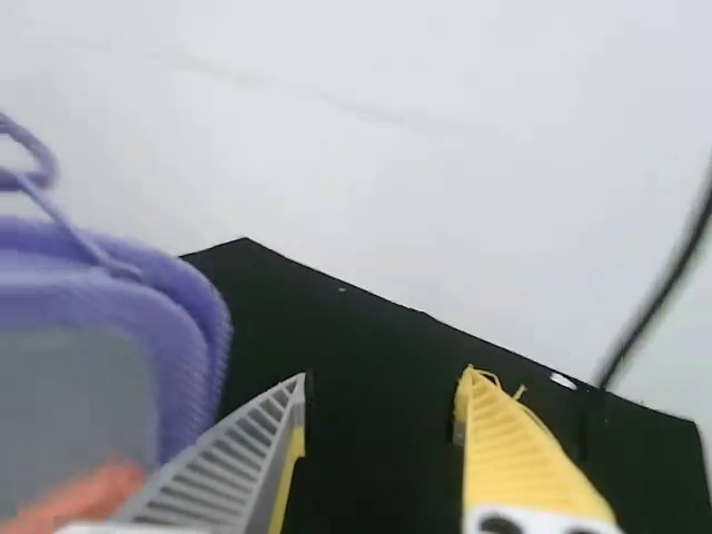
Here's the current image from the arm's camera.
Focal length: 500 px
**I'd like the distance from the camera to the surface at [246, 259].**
63 centimeters

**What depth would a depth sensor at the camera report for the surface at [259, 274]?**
61 centimeters

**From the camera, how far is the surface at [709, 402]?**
51 centimeters

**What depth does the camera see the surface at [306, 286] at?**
61 centimeters

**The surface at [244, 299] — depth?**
55 centimeters

